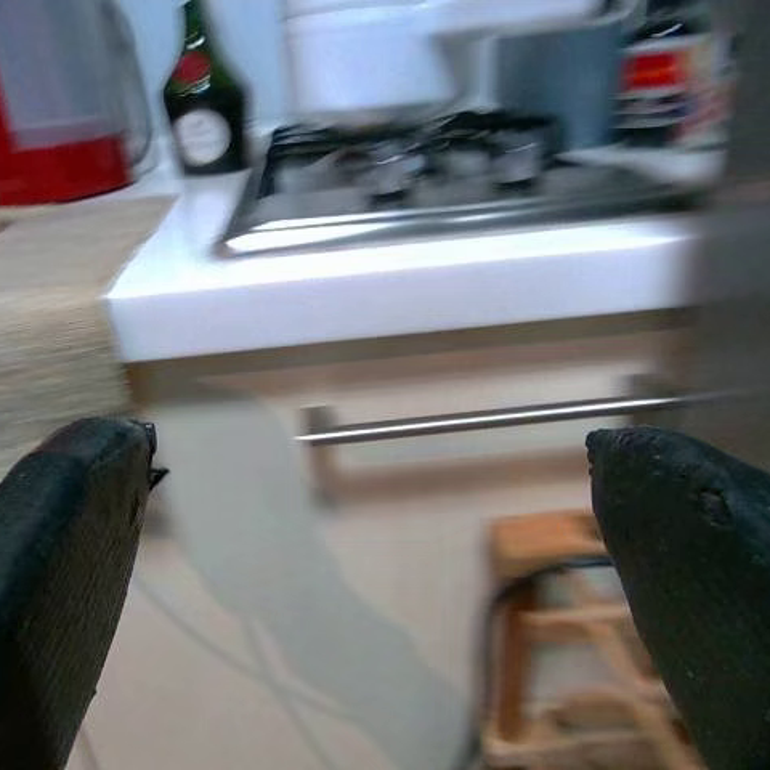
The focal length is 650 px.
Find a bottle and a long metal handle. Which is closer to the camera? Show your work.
Bottle: at (206, 100), depth: about 69.6 cm
Long metal handle: at (323, 432), depth: about 33.9 cm
Comparison: 33.9 < 69.6
Closer to the camera: long metal handle
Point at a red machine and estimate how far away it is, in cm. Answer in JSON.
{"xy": [21, 72], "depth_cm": 58.5}
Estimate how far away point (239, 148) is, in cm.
73.0
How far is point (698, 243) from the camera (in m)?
0.273
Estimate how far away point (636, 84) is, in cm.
60.9
